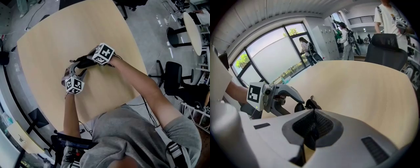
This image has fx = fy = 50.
Question: If you measured from the camera, would point column 289, row 55 or point column 317, row 95 be closer? Return JSON.
Answer: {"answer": "point column 317, row 95"}

Question: Out of point column 288, row 72 and point column 325, row 75, which is closer in? Return JSON.
Answer: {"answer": "point column 325, row 75"}

Question: Estimate the camera's range to point column 337, row 49. Use meters. Return JSON.
Answer: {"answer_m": 2.03}

Question: Check: point column 279, row 79 nearer than 0.8 meters to camera? Return JSON.
Answer: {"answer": false}

Question: What's the spatial distance between point column 288, row 72 and point column 325, row 75 in meters? Return JSON.
Answer: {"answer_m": 2.04}

